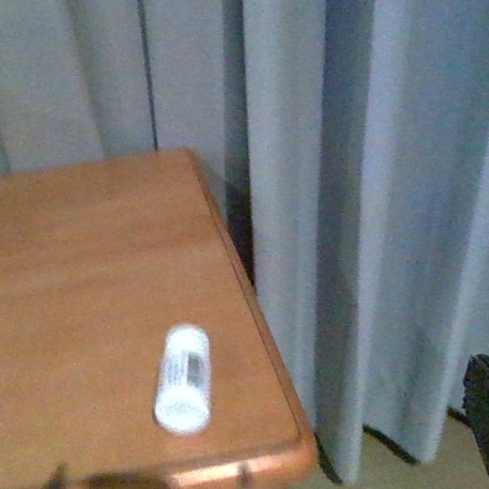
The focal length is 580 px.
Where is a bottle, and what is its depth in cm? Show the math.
Location: (183, 377)
Edge pixels: (158, 379), (210, 379)
Span in the image = 210 - 158 = 52 px
True span ≈ 3.0 cm
Distance from the camera = focal length · true span / span in the image = 580 · 3.0 / 52 = 33.5 cm
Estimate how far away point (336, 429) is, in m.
0.797
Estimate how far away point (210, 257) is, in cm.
47.6
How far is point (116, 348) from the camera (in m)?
0.396
